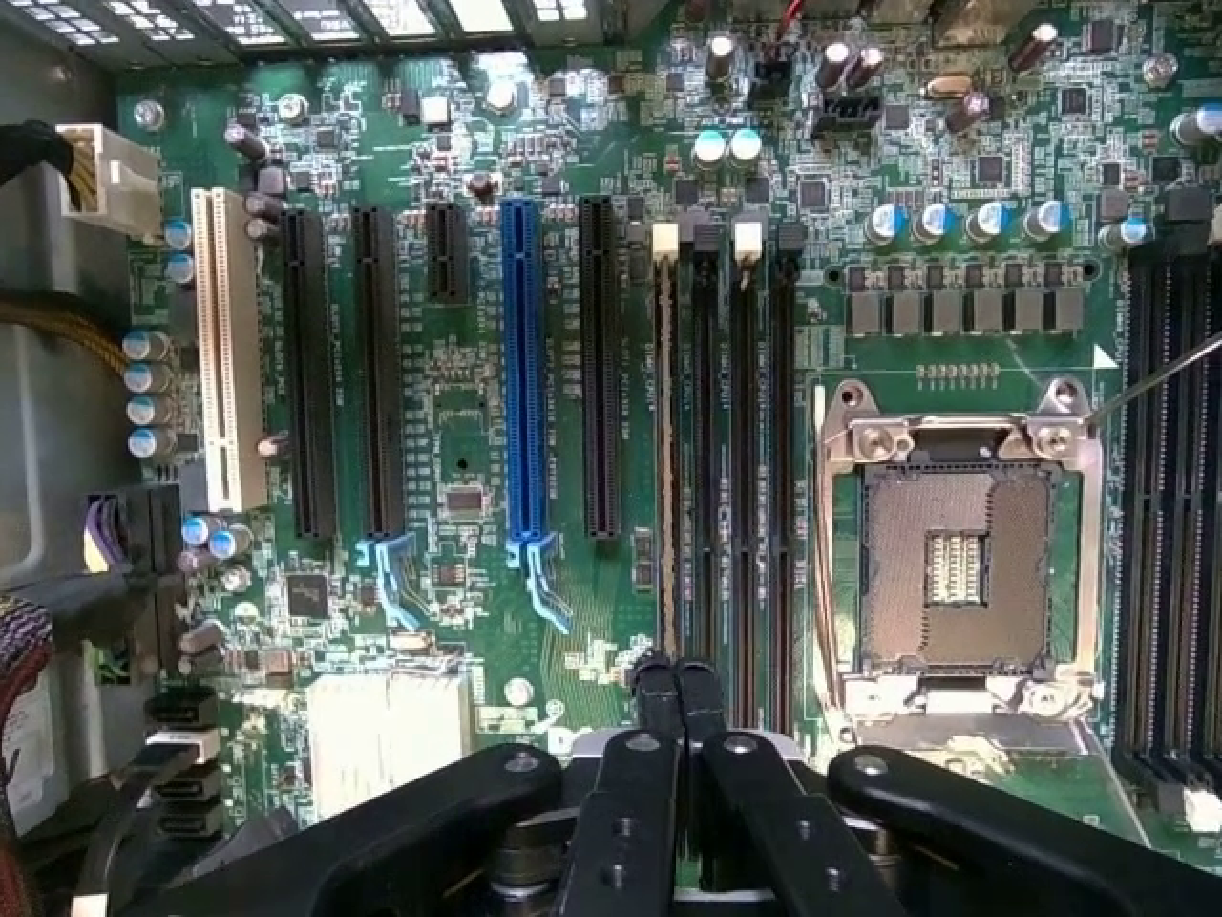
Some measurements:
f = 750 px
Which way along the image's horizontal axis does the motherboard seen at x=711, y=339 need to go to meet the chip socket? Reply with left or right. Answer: right
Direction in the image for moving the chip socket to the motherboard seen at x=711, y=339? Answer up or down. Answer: up
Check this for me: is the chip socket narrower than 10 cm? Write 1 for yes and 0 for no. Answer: 1
